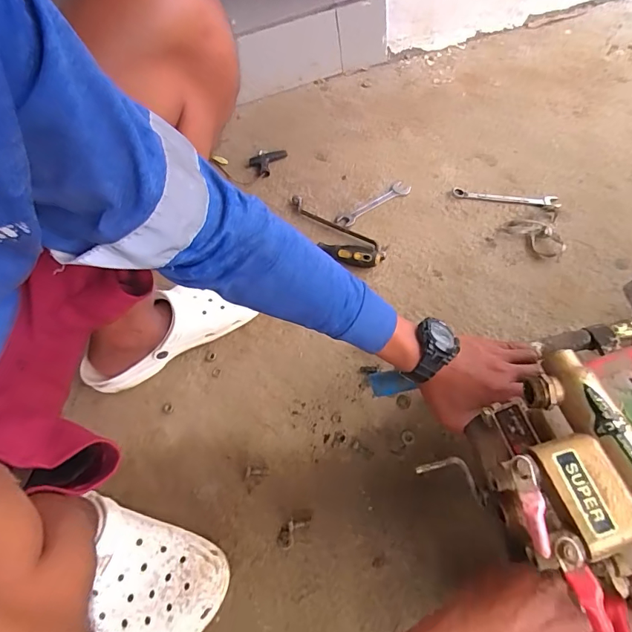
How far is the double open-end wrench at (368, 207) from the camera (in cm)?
75.6
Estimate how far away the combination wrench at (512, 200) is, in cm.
74.5
